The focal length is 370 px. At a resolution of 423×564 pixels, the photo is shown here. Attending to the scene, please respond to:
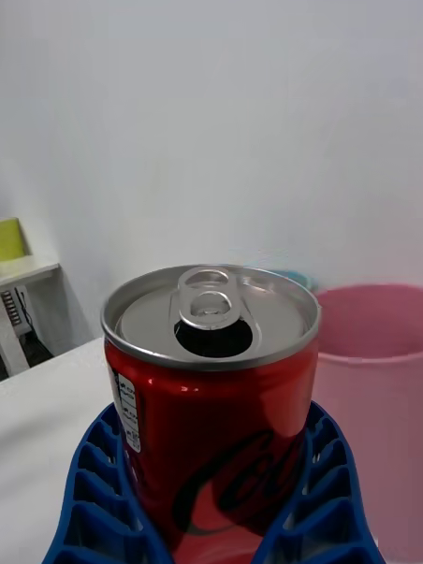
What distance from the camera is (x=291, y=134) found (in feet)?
1.479

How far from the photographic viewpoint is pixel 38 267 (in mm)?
1642

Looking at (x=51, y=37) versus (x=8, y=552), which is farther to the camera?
(x=51, y=37)

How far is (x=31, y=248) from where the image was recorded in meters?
2.000

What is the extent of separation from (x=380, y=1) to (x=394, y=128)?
0.363 ft

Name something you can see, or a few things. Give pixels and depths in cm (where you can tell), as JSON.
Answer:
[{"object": "pink bin", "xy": [386, 391], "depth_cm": 28.1}, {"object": "can", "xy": [214, 391]}]

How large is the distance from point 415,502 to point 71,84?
3.422ft

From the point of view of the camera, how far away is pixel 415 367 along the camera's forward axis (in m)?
0.269

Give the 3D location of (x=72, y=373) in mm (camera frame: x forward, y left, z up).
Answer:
(848, 322, -212)

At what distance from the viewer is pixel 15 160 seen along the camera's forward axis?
1607mm

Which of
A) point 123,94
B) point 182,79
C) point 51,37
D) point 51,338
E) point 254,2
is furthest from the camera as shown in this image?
point 51,338

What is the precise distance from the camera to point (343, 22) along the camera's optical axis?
0.359 metres

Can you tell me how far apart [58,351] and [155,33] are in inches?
90.46

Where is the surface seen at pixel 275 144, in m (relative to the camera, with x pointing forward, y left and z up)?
(0.475, -0.083, 0.178)

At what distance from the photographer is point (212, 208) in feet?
2.044

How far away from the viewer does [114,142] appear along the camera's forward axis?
2.725 feet

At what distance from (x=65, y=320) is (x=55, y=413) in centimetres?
134.1

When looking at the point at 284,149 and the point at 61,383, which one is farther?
the point at 61,383
